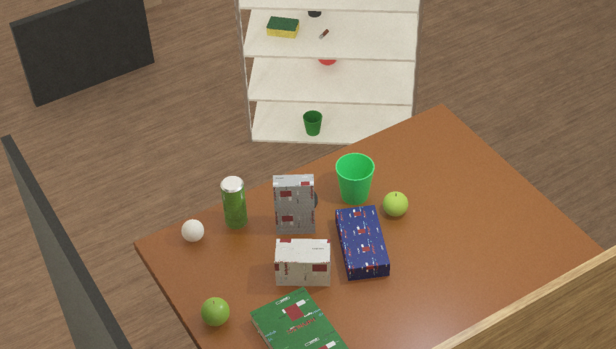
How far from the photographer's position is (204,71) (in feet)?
12.93

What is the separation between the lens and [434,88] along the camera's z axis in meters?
3.82

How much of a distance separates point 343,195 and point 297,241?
22.6 cm

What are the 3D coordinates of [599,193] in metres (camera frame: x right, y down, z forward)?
(1.059, 0.067, 3.387)

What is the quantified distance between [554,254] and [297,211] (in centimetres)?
59.1

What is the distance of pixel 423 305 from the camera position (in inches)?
79.79

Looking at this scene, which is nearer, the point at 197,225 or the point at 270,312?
the point at 270,312

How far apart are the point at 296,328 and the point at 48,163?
1923mm

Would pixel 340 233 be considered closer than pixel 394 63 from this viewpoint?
Yes

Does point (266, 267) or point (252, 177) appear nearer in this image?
point (266, 267)

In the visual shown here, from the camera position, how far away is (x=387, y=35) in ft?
11.10

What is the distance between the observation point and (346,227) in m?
2.13

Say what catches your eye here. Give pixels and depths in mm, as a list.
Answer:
- box [294, 203]: 2105 mm
- cup [354, 177]: 2264 mm

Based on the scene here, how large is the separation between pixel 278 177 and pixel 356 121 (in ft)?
5.34

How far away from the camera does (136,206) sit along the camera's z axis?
340.3cm

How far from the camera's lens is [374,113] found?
371.2 cm

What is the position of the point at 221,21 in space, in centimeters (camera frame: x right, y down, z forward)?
(-38.6, -68.6, 418.7)

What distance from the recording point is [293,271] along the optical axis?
2.04 meters
